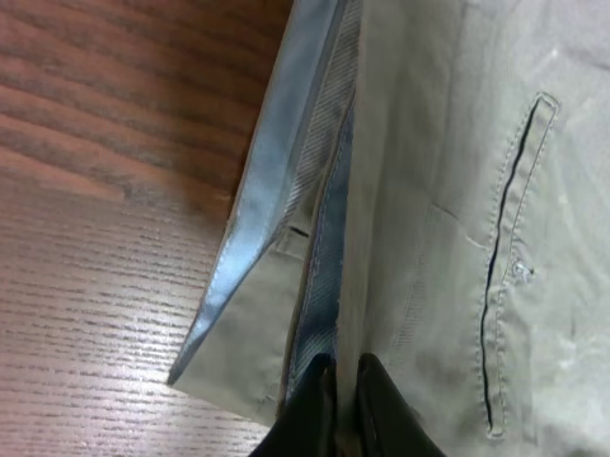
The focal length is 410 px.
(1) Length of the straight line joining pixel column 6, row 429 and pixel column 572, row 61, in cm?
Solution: 29.6 cm
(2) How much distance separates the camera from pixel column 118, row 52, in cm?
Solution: 15.6 cm
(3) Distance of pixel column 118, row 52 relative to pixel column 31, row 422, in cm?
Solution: 14.7 cm
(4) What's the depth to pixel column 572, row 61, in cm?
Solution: 19.1 cm
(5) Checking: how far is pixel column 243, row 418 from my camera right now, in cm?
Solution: 18.9 cm
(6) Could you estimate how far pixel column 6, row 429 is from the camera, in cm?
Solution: 17.1 cm
